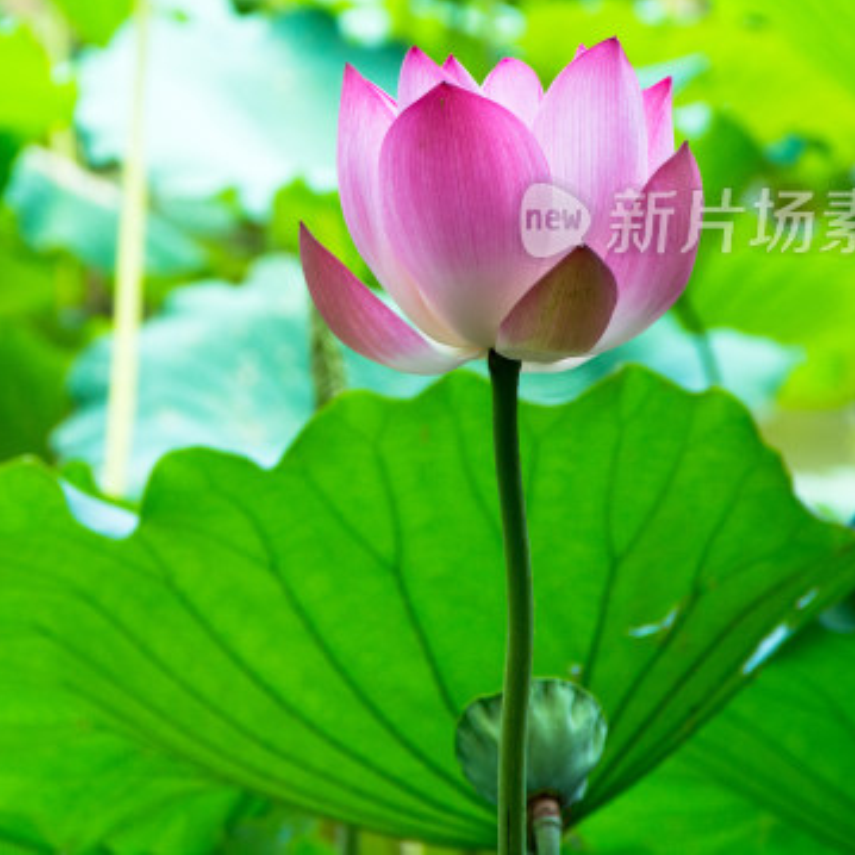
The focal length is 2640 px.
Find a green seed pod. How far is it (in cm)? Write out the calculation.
Location: (546, 741)
Endpoints: (453, 751), (606, 729)
Size in the image = sqrt((606 - 453)**2 + (751 - 729)**2) = 155 px
Real size ~ 6.5 cm
Depth = focal length * real size / size in the image = 2640 * 6.5 / 155 = 110.7 cm
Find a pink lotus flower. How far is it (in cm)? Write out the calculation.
Location: (506, 213)
Endpoints: (301, 260), (696, 170)
Size in the image = sqrt((696 - 301)**2 + (260 - 170)**2) = 405 px
Real size ~ 16.5 cm
Depth = focal length * real size / size in the image = 2640 * 16.5 / 405 = 107.6 cm
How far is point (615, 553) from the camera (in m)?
1.36
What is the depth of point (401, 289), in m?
1.10
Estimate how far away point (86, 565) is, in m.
1.37
